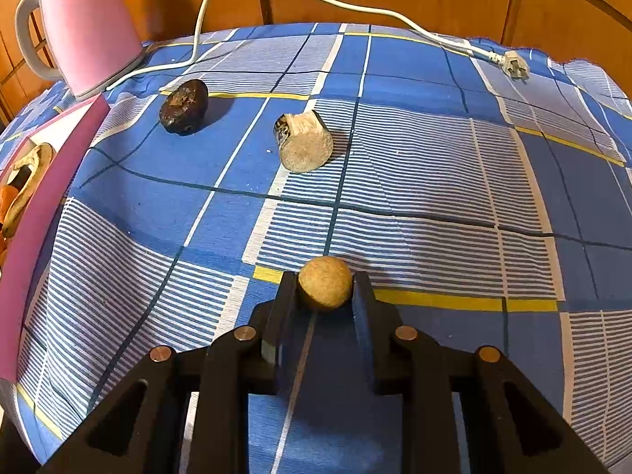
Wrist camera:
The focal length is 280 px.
Turn the picture a full 360 degrees. Is the loose plug now to the left or right of the cut stub? Answer: Right.
Which way would a fan aimed from the loose plug at the small tan round fruit at (325, 282) push the air, right or left as seen by the camera? Answer: Left.
In a nearest-first ordering of the small tan round fruit at (325, 282) and the cut stub by distance from the camera, would placing the cut stub first be wrong or correct? Answer: Wrong.
Which side of the small tan round fruit at (325, 282), right or left, should a spoon go if it must sit between the small tan round fruit at (325, 282) and the dark fruit at (184, 107) in the picture? Answer: Left.
To tow the cut stub farther from the dark fruit at (184, 107), which way should the robot drag it, left or right? Answer: Right.
Trimming the picture strip by strip from its top, does the cut stub survive longer than the loose plug? Answer: Yes.
